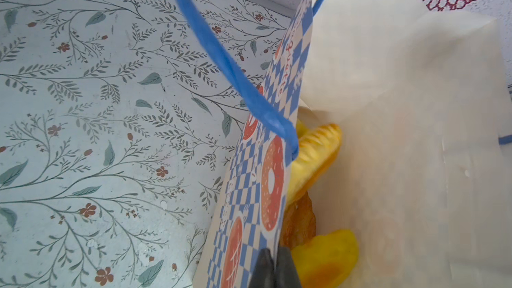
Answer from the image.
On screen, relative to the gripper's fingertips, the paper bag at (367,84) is higher.
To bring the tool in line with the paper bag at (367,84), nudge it right.
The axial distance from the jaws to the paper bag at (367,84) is 19 cm.
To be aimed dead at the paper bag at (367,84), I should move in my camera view up.
